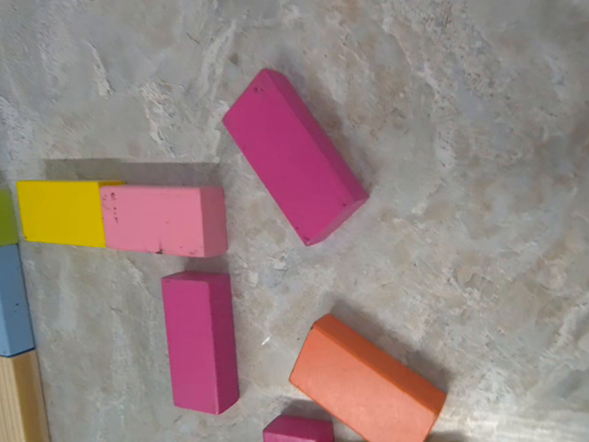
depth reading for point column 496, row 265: 15.5 cm.
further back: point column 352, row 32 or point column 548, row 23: Point column 352, row 32.
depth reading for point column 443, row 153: 16.2 cm.
